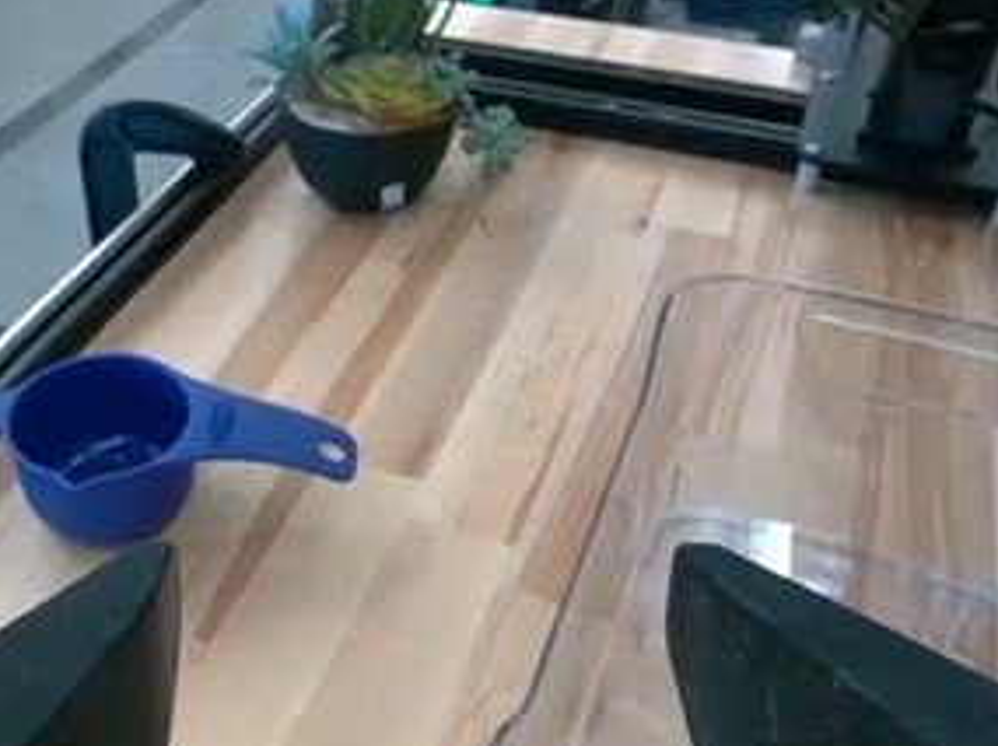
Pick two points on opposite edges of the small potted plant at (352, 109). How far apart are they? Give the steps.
True span ~ 9.7 cm
Edge pixels: (292, 146), (441, 55)
Apparent span = sqrt((441 - 292)**2 + (146 - 55)**2) = 175 px
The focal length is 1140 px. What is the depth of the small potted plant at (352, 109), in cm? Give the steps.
Distance from the camera = focal length * true span / apparent span = 1140 * 9.7 / 175 = 63.2 cm
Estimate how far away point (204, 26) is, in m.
3.23
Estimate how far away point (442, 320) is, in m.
0.57
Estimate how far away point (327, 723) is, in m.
0.39
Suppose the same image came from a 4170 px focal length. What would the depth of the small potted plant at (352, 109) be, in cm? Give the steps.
Distance from the camera = focal length * true span / apparent span = 4170 * 9.7 / 175 = 231.1 cm
